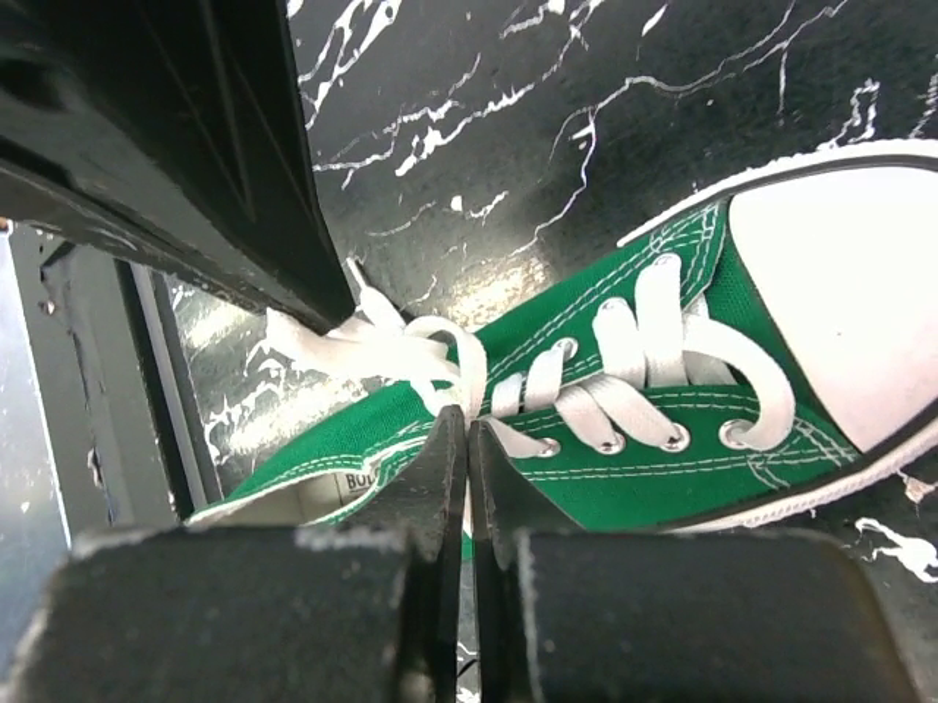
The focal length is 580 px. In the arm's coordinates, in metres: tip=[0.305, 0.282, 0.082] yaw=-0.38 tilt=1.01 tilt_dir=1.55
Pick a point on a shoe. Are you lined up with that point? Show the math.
Shoe: pixel (730, 374)
Where the gripper would land if it went straight down: (468, 432)
Error right in the image ≈ 0.061 m
Error up in the image ≈ 0.015 m
Image right, in the arm's axes = (cos(yaw), sin(yaw)) = (cos(-0.38), sin(-0.38)) = (0.929, -0.371)
Image up, in the arm's axes = (-sin(yaw), cos(yaw)) = (0.371, 0.929)
Move = error right × image right + error up × image up = 0.061 × (0.929, -0.371) + 0.015 × (0.371, 0.929) = (0.062, -0.009) m
Goal = tip + move = (0.305, 0.282) + (0.062, -0.009) = (0.367, 0.273) m
Distance to move = √(0.062² + (-0.009)²) = 0.063 m
Lined up (within 0.02 m)? 0.063 ≥ 0.02, so no
